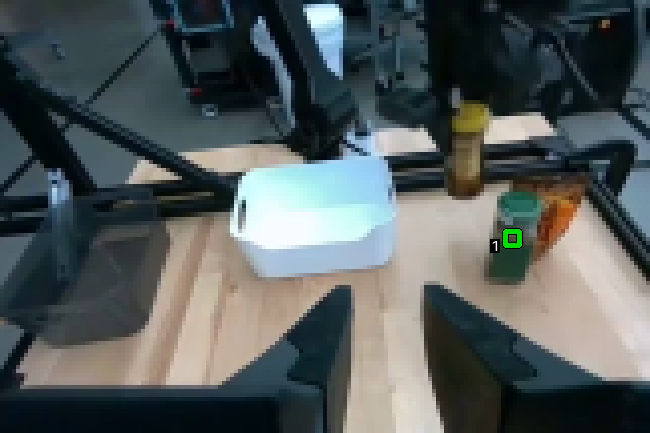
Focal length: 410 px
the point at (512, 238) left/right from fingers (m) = right by 0.162
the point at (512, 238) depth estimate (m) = 0.426
